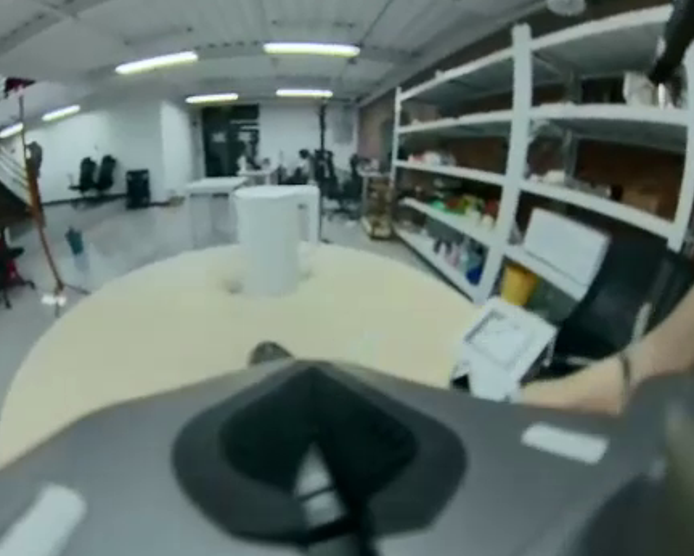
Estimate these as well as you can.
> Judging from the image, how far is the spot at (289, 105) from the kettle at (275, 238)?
The distance is about 5.99 meters.
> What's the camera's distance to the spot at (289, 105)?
Its depth is about 4.77 meters.
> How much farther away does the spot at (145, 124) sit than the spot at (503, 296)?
By about 1.43 meters.
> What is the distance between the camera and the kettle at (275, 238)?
Roughly 0.50 meters from the viewpoint.
